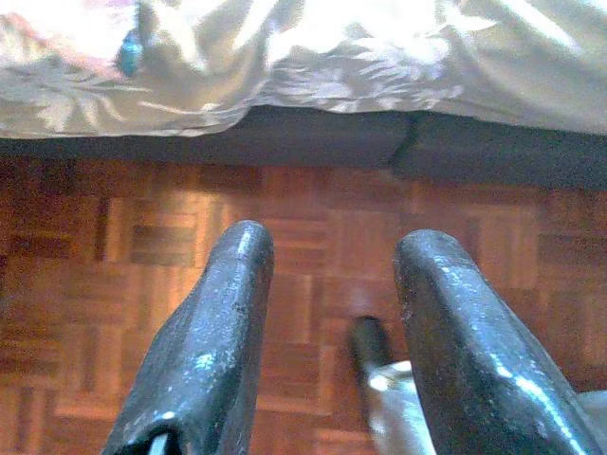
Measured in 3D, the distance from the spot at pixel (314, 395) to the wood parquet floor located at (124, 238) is 50.7 cm.
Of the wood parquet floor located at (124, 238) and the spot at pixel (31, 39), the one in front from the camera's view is the spot at pixel (31, 39).
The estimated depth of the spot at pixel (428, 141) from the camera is 49.5 cm.
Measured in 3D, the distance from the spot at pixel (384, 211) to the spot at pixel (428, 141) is 26.2 cm.
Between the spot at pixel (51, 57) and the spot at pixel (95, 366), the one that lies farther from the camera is the spot at pixel (95, 366).
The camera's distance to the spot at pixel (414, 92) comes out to 37.3 cm.
